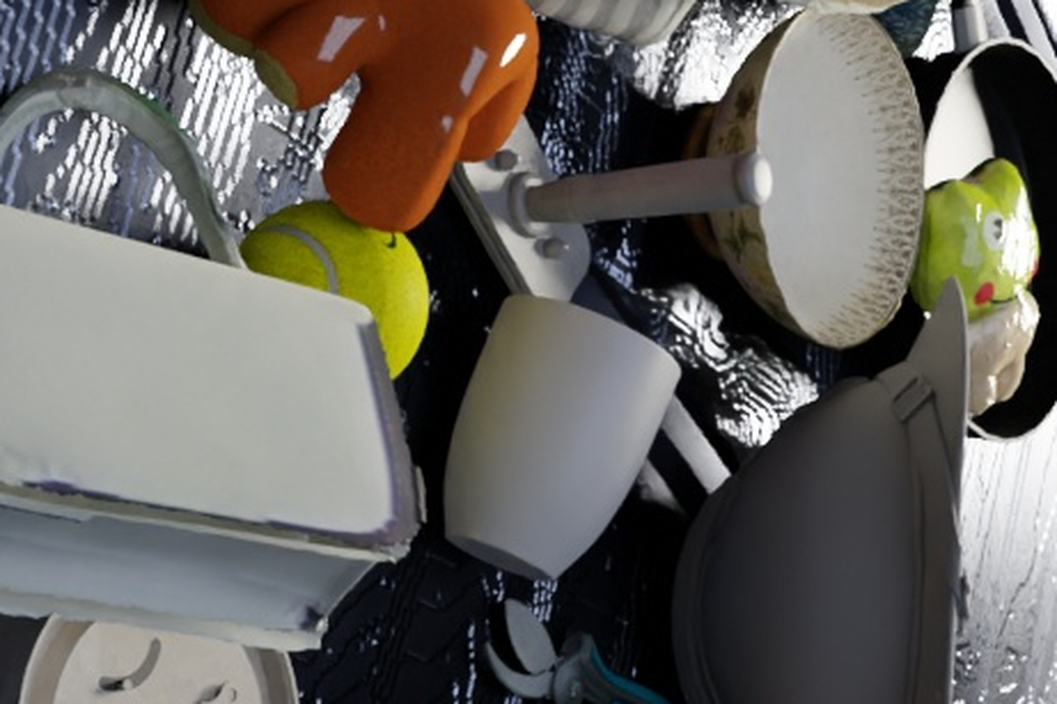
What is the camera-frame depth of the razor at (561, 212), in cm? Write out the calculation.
Edge pixels: (505, 282), (765, 159)
Real size across the line of sight ≈ 10.5 cm
Apparent size = √((765 − 505)² + (282 − 159)²) = 288 px
Focal length ≈ 2100 px
Depth = focal length × real size ÷ apparent size = 2100 × 10.5 ÷ 288 = 76.6 cm
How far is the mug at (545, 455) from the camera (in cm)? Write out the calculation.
Edge pixels: (602, 314), (492, 565)
Real size across the line of sight ≈ 10.3 cm
Apparent size = √((602 − 492)² + (565 − 314)²) = 274 px
Depth = focal length × real size ÷ apparent size = 2100 × 10.3 ÷ 274 = 78.9 cm
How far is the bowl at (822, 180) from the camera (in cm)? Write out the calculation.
Edge pixels: (813, 10), (816, 343)
Real size across the line of sight ≈ 14.3 cm
Apparent size = √((816 − 813)² + (343 − 10)²) = 333 px
Depth = focal length × real size ÷ apparent size = 2100 × 14.3 ÷ 333 = 90.2 cm
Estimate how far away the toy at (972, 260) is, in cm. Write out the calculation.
Edge pixels: (985, 160), (979, 415)
Real size across the line of sight ≈ 12.0 cm
Apparent size = √((985 − 979)² + (415 − 160)²) = 255 px
Depth = focal length × real size ÷ apparent size = 2100 × 12.0 ÷ 255 = 98.8 cm
